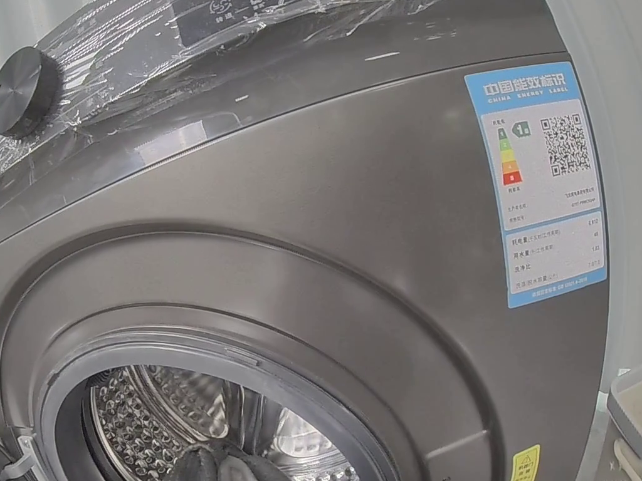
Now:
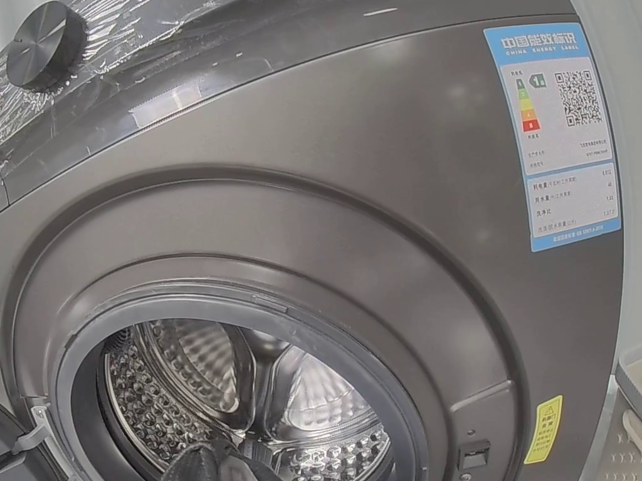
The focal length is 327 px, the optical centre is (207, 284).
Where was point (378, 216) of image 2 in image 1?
[349, 274]
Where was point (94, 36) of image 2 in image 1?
[69, 85]
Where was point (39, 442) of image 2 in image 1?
[26, 471]
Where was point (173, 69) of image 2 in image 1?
[145, 122]
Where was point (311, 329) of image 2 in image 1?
[281, 381]
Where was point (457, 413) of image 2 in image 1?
[432, 460]
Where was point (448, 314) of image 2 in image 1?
[421, 369]
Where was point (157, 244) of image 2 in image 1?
[132, 293]
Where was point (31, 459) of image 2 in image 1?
out of view
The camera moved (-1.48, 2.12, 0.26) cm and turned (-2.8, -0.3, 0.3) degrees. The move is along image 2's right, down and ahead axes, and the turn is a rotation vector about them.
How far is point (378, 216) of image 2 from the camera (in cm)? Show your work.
Same point in image 1: (349, 274)
Lens distortion: too large to triangulate
Depth by eye ≈ 15.0 cm
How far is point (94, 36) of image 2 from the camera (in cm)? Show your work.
Same point in image 1: (69, 85)
Lens distortion: too large to triangulate
Depth by eye ≈ 16.0 cm
